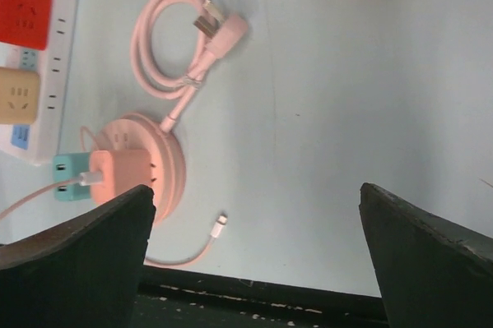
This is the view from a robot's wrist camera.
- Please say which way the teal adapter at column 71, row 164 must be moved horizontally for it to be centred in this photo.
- Right.
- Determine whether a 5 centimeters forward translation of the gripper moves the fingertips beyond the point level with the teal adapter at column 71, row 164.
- No.
